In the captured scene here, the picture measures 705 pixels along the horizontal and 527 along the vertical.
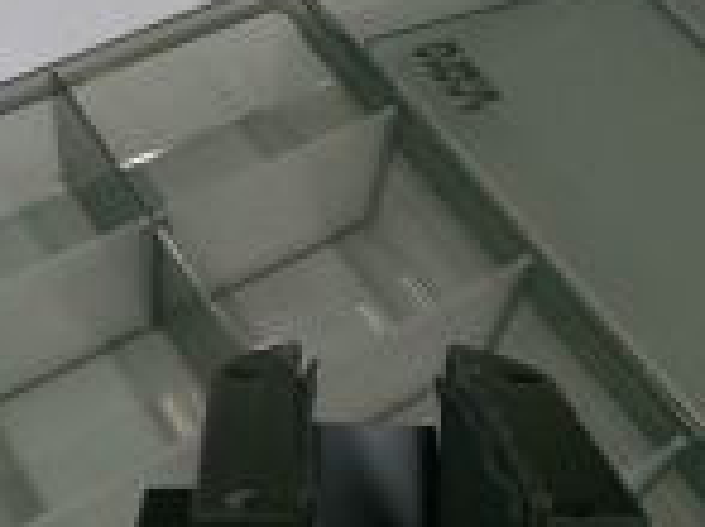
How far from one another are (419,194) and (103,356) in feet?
0.279

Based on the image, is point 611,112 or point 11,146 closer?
point 11,146

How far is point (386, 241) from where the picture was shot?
10.71 inches

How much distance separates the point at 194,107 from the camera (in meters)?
0.270

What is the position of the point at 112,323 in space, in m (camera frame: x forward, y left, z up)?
(0.234, 0.055, -0.014)

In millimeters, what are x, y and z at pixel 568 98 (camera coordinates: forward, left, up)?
(300, -59, 45)

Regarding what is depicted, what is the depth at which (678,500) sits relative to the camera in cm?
21.6

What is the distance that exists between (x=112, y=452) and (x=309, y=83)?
0.110 m

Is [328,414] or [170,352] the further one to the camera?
[170,352]

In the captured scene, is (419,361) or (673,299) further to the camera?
(673,299)

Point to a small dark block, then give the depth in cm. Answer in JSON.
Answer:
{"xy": [371, 500], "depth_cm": 8.8}

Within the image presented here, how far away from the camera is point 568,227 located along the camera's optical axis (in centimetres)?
27.7

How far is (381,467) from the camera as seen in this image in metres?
0.090

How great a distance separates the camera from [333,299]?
0.260m

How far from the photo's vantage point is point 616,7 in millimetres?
323

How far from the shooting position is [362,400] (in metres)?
0.224

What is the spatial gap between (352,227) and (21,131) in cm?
8.6

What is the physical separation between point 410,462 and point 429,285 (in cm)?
17.5
